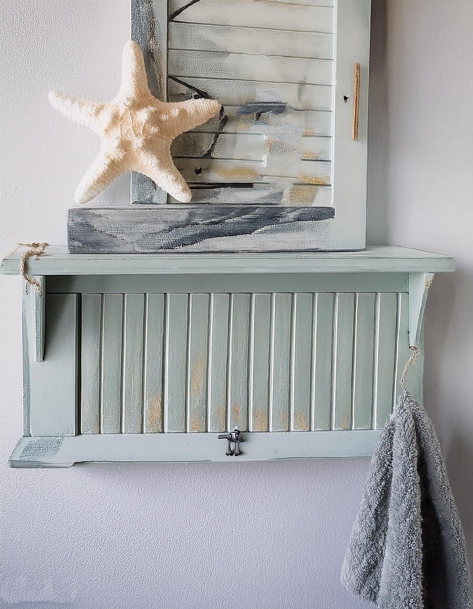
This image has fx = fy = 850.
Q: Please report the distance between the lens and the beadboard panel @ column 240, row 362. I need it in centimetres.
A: Roughly 95.7 centimetres.
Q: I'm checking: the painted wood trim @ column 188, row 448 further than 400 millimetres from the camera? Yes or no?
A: yes
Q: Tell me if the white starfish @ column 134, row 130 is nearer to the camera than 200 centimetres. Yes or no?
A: yes
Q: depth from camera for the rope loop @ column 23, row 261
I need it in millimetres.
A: It's 840 millimetres away.
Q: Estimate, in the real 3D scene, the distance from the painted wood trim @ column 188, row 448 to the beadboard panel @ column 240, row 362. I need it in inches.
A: Looks like 4.4 inches.
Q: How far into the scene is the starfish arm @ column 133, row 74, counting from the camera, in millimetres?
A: The starfish arm @ column 133, row 74 sits about 868 millimetres away.
